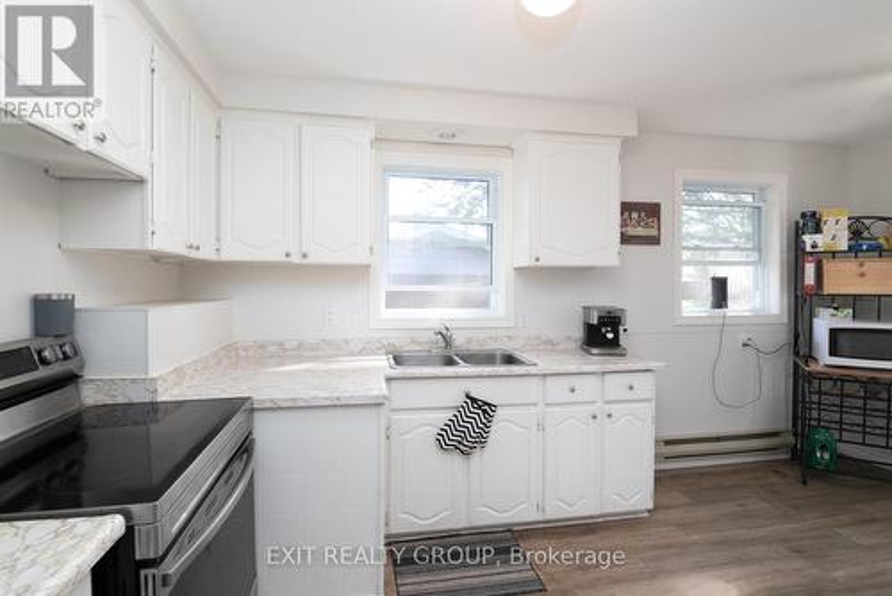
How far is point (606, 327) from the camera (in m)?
2.865
